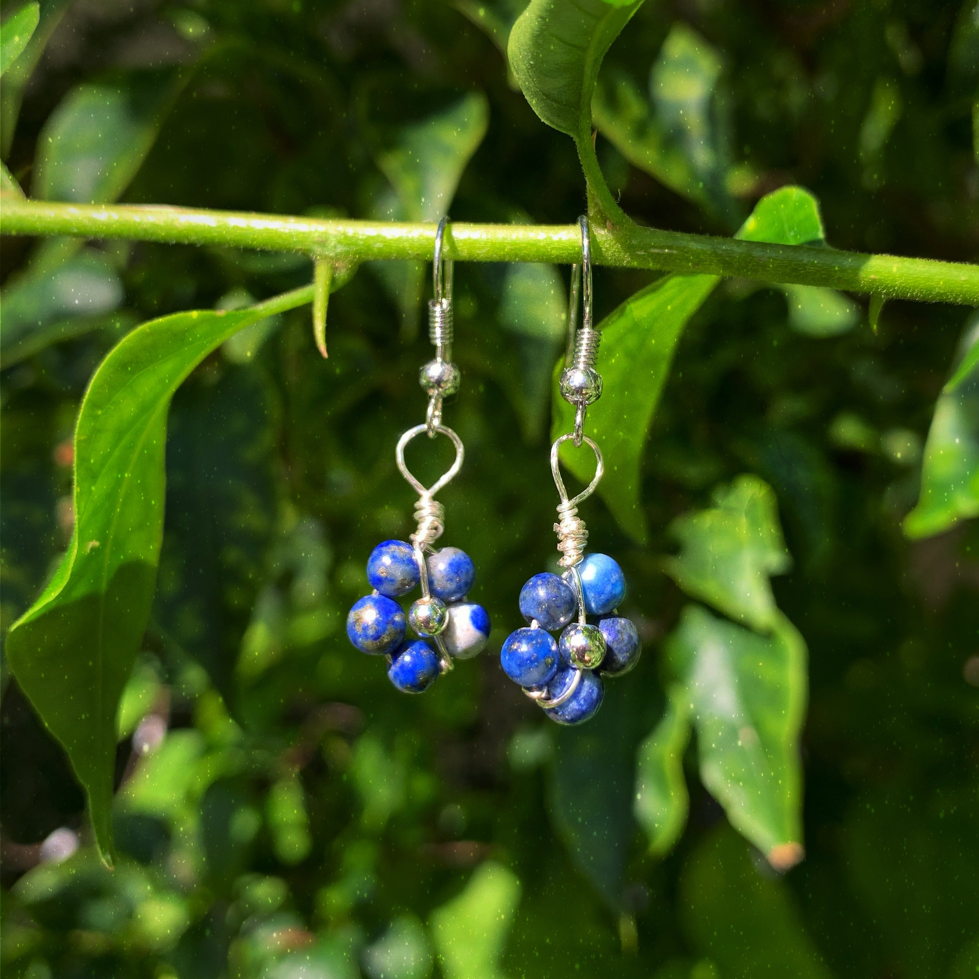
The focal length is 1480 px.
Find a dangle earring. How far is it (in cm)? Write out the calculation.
Position in the image: (582, 573)
Edge pixels: (567, 721), (586, 220)
Size in the image = sqrt((586 - 567)^2 + (721 - 220)^2) = 501 px
Actual size ≈ 5.0 cm
Depth = focal length * actual size / size in the image = 1480 * 5.0 / 501 = 14.8 cm
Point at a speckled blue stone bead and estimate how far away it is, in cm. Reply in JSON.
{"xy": [376, 625], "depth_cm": 14.8}
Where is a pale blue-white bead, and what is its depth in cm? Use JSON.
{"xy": [466, 630], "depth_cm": 15.0}
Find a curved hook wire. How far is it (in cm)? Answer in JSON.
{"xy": [442, 265], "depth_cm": 16.2}
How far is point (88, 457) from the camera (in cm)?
14.4
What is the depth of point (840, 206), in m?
0.194
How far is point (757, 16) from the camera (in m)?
0.193
